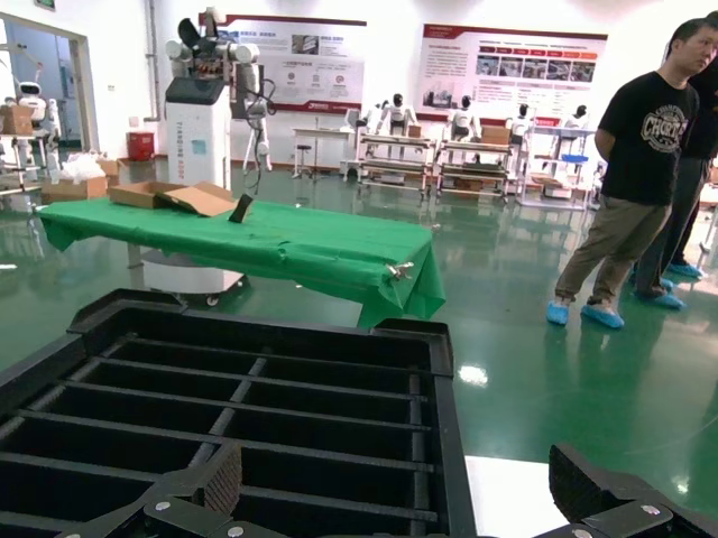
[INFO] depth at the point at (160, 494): 0.11 m
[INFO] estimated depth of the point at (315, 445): 0.37 m
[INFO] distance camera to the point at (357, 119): 6.13 m
